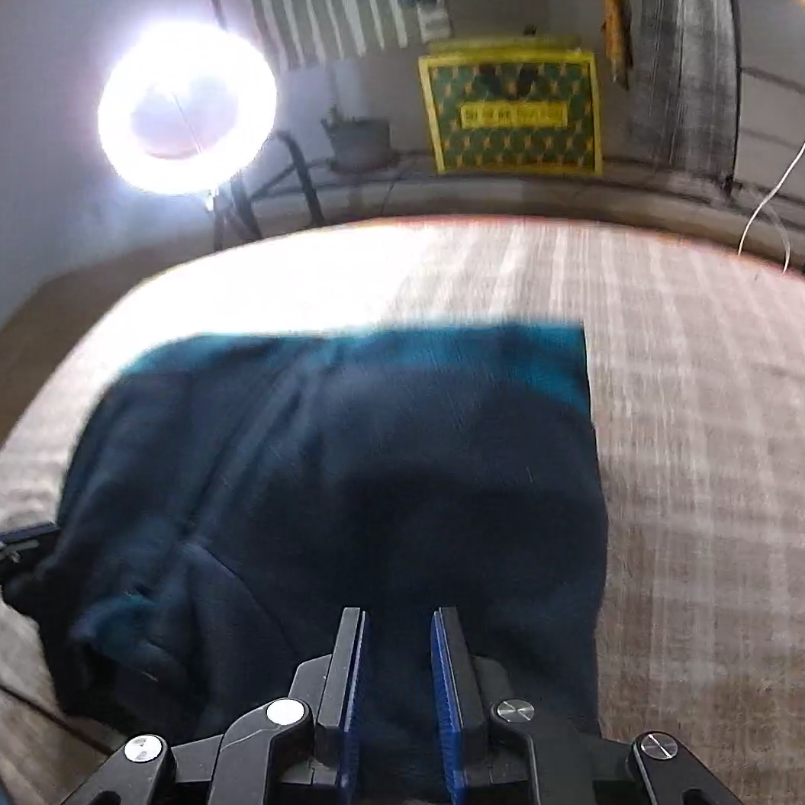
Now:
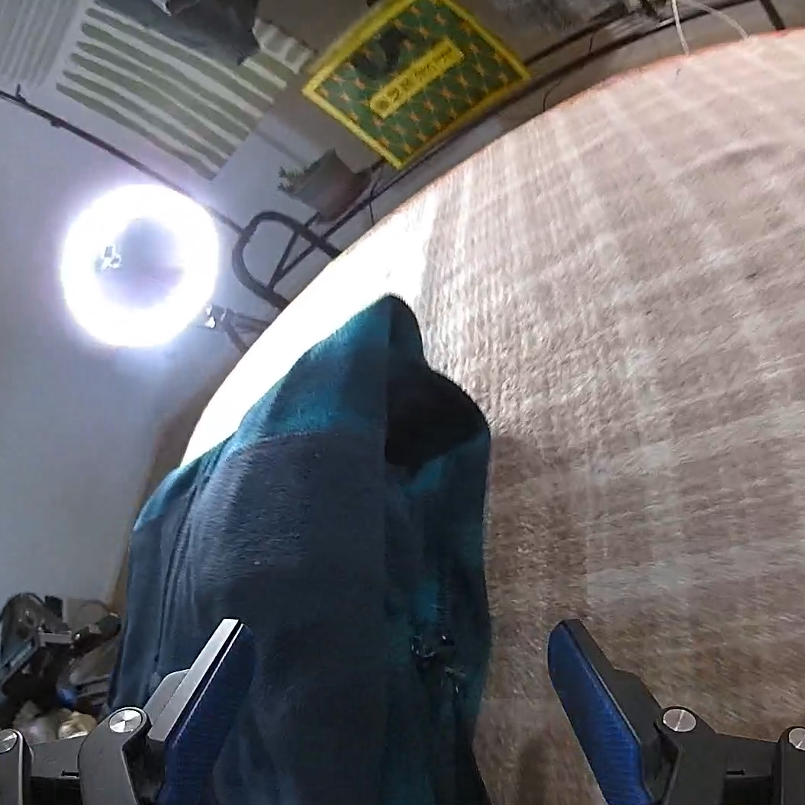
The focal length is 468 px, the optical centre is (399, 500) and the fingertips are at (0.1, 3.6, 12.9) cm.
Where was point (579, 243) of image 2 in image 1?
[667, 362]
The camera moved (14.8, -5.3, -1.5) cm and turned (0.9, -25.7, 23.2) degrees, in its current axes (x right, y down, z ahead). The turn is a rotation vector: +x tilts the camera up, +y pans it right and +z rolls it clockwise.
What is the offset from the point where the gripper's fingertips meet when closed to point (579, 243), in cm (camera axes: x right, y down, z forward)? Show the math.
Same point in image 1: (667, 362)
Lens distortion: too large to triangulate
Depth by eye ≈ 20.4 cm
Right of the camera ≈ 9.4 cm
Down from the camera ≈ -13.4 cm
Offset = (right, down, depth) - fingertips = (9.4, -13.4, 20.4) - (0.1, 3.6, 12.9) = (9.3, -17.0, 7.5) cm
Is that point where the fingertips would close? no
